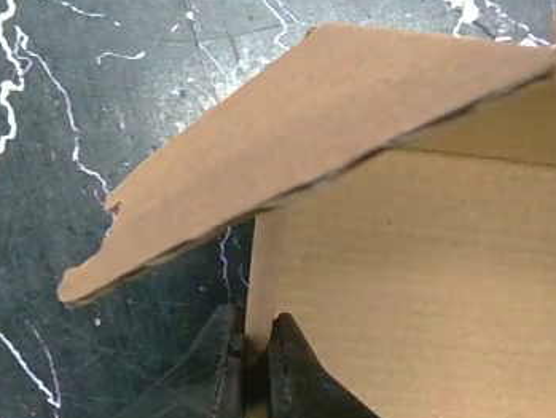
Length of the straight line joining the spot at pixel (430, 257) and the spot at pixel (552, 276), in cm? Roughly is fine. 3
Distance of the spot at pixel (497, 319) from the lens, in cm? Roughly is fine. 19
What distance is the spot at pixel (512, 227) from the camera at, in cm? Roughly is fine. 19
